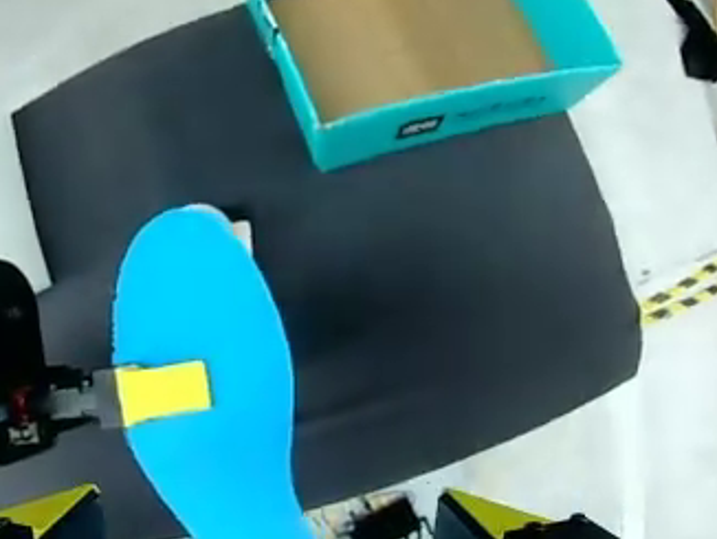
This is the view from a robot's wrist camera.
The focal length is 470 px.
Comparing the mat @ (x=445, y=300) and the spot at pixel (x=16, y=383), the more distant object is the mat @ (x=445, y=300).
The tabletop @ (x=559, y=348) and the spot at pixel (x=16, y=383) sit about 62.4 cm from each other.
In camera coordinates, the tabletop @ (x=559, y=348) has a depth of 60.6 cm.
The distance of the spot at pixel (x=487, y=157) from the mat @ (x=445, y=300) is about 20.5 cm.
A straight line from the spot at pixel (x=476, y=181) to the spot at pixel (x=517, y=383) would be 27.4 cm long.
